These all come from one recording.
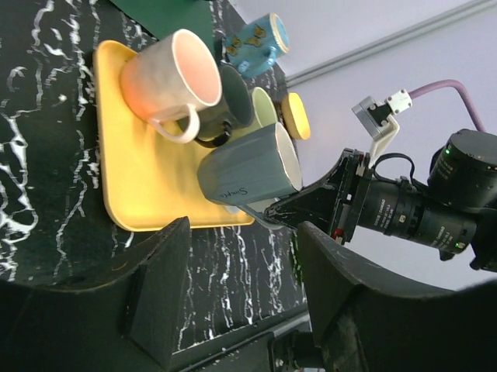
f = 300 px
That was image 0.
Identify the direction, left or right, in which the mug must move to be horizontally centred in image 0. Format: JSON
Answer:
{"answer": "right"}
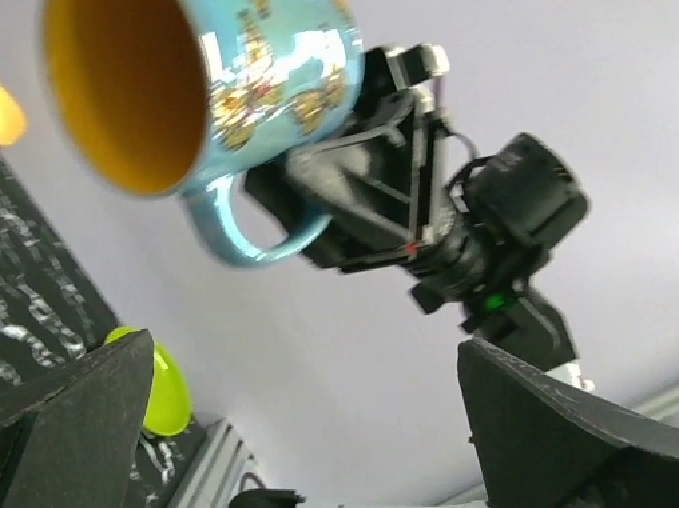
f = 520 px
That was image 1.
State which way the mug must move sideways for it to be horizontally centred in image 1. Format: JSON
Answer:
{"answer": "right"}
